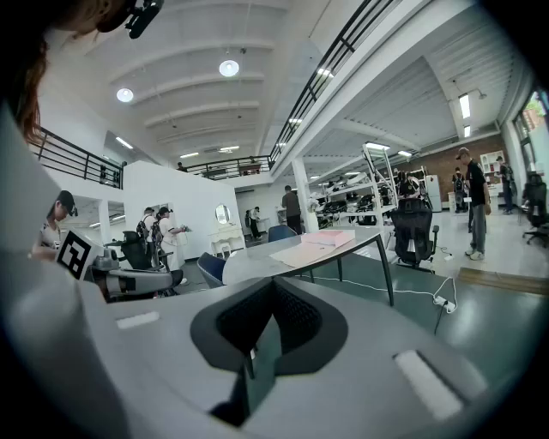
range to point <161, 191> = 3.2 metres
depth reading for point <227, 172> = 5.3 metres
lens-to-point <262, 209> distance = 6.1 metres
